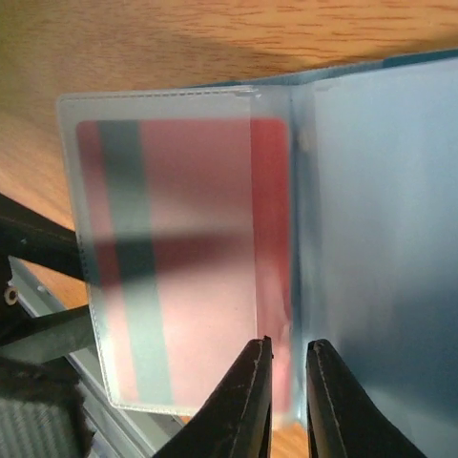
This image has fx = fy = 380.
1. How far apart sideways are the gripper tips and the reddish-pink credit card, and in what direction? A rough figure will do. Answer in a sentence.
The lateral move that lines the hand up with the reddish-pink credit card is 27 mm left.
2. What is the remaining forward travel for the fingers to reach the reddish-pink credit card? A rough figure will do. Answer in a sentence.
Projected onto the approach axis, the distance from the fingertips to the reddish-pink credit card comes to 13 mm.
